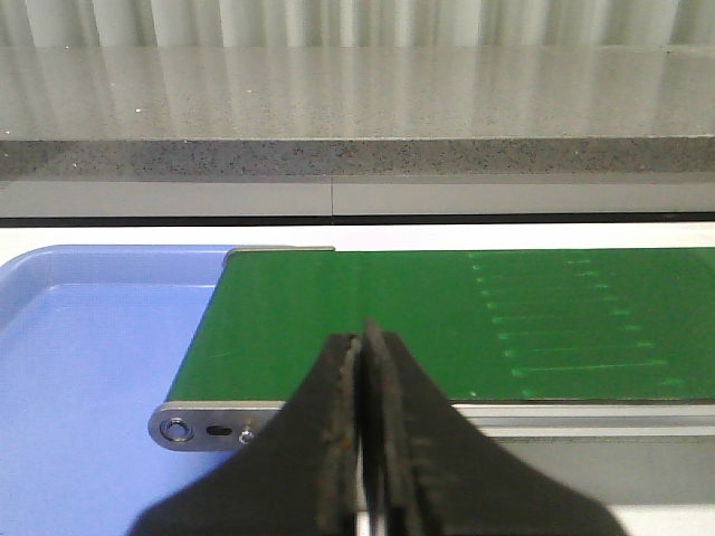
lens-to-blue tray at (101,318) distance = 0.430 m
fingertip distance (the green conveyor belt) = 0.218 m
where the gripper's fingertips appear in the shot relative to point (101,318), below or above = Below
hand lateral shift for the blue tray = Left 0.195 m
